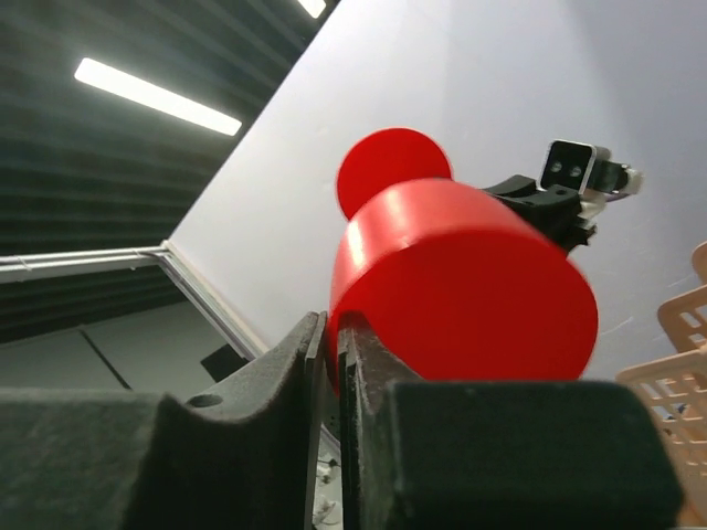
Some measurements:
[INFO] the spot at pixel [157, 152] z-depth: 2.46 m
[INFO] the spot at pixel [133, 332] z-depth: 3.36 m
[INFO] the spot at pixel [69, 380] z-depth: 2.78 m
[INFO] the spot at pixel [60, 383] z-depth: 2.73 m
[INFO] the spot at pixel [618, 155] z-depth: 0.72 m
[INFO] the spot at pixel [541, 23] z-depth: 0.73 m
